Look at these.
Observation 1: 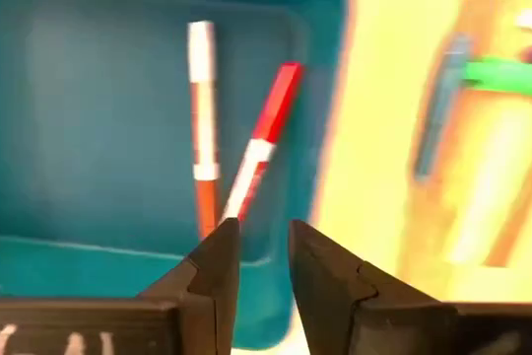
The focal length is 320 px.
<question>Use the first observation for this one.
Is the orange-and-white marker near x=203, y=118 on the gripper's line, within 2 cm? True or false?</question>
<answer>False.</answer>
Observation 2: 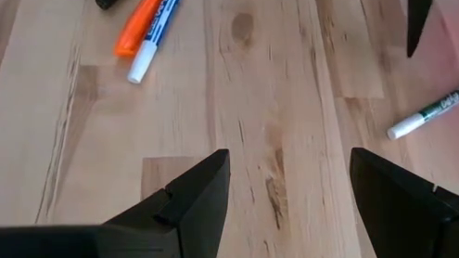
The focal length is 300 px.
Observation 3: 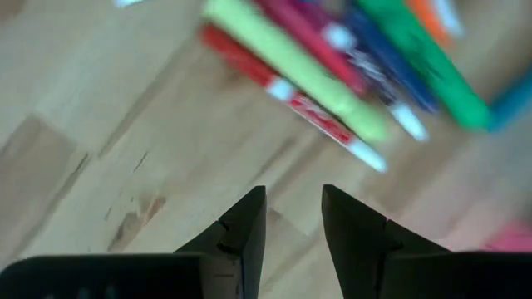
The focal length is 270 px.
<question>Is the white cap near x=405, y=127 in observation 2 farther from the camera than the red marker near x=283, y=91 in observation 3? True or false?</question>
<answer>True.</answer>
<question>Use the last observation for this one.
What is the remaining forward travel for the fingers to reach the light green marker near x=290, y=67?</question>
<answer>Around 5.8 cm.</answer>
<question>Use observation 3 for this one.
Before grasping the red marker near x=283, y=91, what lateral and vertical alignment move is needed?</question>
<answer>Left: 0.4 cm; up: 3.3 cm.</answer>
